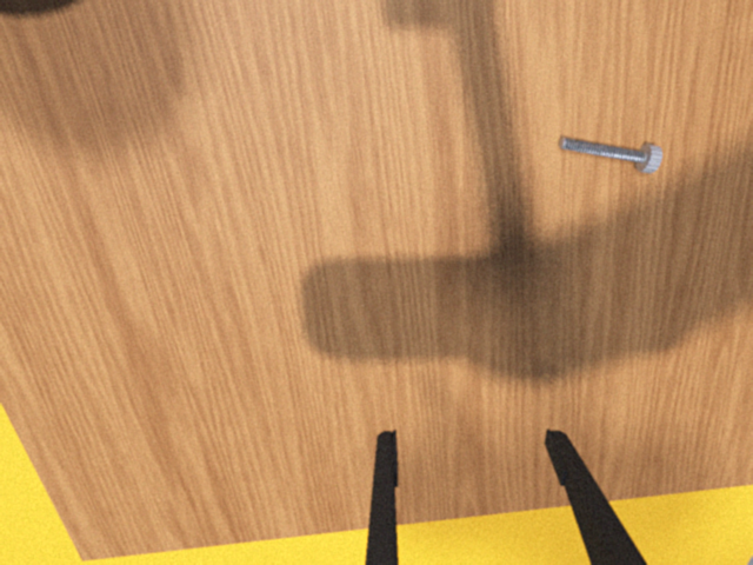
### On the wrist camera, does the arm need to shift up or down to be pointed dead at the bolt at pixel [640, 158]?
up

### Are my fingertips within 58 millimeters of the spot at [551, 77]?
nope

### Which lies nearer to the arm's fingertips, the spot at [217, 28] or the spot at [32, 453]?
the spot at [217, 28]

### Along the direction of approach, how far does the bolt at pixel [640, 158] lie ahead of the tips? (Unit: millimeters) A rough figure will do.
76 millimeters

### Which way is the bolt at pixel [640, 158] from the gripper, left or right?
right

